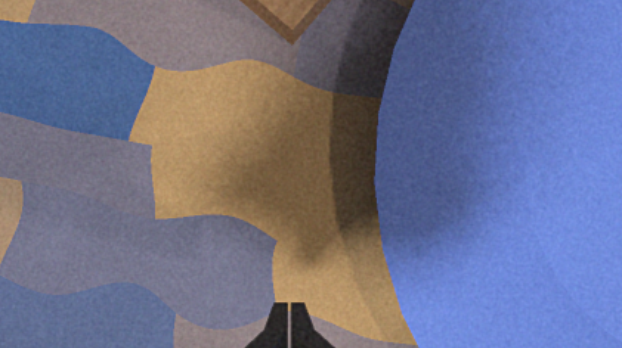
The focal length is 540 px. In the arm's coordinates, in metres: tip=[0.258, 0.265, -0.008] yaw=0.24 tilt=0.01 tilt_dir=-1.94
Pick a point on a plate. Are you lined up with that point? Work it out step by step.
Plate: pixel (591, 139)
Where the gripper would land: (289, 278)
Offset right in the picture ~ 0.104 m
Offset up in the picture ~ 0.050 m
Picture right, in the arm's axes = (cos(yaw), sin(yaw)) = (cos(0.24), sin(0.24)) = (0.971, 0.238)
Picture up, in the arm's axes = (-sin(yaw), cos(yaw)) = (-0.238, 0.971)
Move = offset right * picture right + offset up * picture up = 0.104 * (0.971, 0.238) + 0.050 * (-0.238, 0.971) = (0.089, 0.073) m
New position = tip + move = (0.258, 0.265) + (0.089, 0.073) = (0.347, 0.338) m
Distance to move = sqrt(0.089**2 + 0.073**2) = 0.115 m
Lined up (within 0.02 m)? 0.115 >= 0.02, so no
